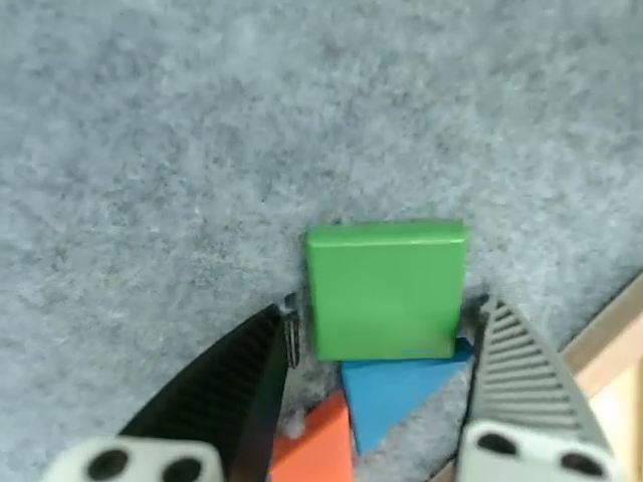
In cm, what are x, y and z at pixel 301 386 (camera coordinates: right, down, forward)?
(-0.5, 4.1, 13.1)

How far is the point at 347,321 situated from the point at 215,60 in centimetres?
6.4

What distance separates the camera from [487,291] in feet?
0.375

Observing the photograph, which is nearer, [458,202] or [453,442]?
[458,202]

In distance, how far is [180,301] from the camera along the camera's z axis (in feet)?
0.387

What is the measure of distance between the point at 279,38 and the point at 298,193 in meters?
0.032

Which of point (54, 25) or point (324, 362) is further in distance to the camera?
point (324, 362)

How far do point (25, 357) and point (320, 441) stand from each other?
86 millimetres

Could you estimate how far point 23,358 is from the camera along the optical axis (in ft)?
0.418

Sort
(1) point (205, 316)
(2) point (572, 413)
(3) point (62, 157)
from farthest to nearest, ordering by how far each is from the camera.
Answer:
(1) point (205, 316) > (3) point (62, 157) > (2) point (572, 413)

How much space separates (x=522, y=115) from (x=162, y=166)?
0.077m

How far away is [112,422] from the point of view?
0.451 ft

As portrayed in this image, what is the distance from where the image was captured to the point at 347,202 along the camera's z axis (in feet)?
0.339

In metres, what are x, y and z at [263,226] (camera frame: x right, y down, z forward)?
(-0.013, -0.004, 0.107)

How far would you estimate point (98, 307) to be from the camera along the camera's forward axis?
11.9 centimetres

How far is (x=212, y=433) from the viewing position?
8.1 cm

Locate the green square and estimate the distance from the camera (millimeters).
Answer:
(387, 289), 104 millimeters

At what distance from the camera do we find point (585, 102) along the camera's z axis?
92 millimetres
